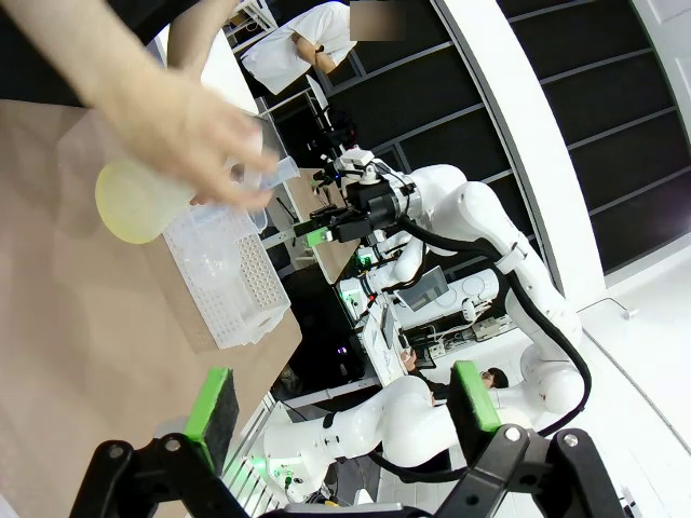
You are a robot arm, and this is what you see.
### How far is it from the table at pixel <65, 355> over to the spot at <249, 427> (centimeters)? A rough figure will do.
It's about 56 centimeters.

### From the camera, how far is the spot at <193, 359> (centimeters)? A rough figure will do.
Roughly 56 centimeters from the viewpoint.

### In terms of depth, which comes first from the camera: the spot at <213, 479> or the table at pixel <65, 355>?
That's the spot at <213, 479>.

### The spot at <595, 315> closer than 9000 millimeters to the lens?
yes

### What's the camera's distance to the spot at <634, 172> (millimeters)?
3847 millimeters, roughly.

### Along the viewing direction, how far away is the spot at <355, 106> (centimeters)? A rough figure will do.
Depth: 429 centimeters.

